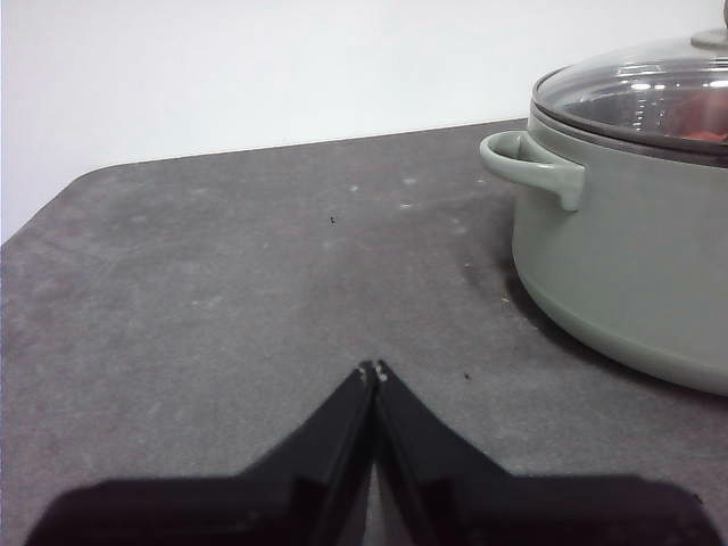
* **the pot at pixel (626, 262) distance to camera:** 258 millimeters
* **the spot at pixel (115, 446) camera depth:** 286 millimeters
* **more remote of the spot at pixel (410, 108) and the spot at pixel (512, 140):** The spot at pixel (410, 108)
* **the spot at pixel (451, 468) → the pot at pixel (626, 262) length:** 214 millimeters
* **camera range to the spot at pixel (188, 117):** 713 millimeters
